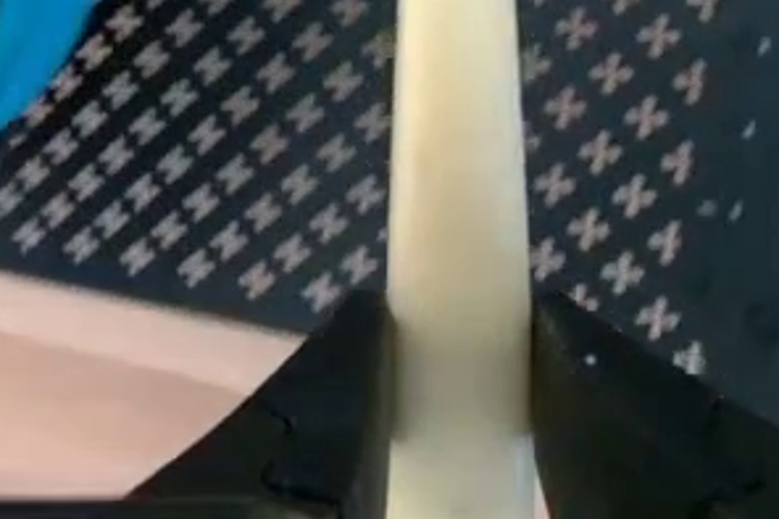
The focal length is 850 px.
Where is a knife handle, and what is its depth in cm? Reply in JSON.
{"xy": [461, 462], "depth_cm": 11.0}
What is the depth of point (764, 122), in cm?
16.3
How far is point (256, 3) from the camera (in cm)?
19.3
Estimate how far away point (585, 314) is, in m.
0.10
